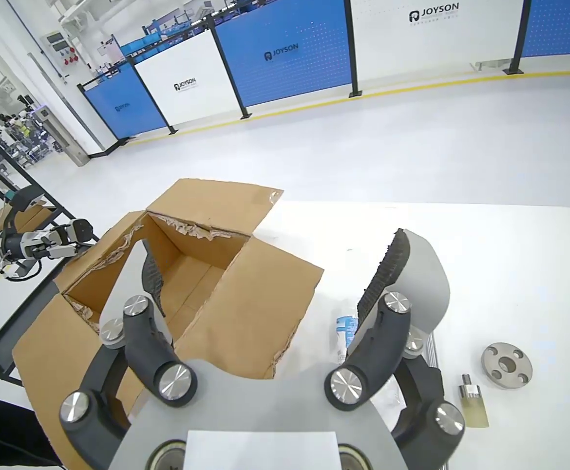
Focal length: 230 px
Please compare the round metal flange near (506, 365) and the spot at (406, 189) and say which is nearer to the camera. The round metal flange near (506, 365).
Measure the spot at (57, 277) to the round metal flange near (506, 365), straight line. (Unit: m) Around 0.77 m.
How far from the camera would you say the thin metal rod near (434, 350) is (m)? Around 0.34 m.
Is the spot at (288, 21) nearer the camera than the spot at (388, 414), or is it the reverse? The spot at (388, 414).
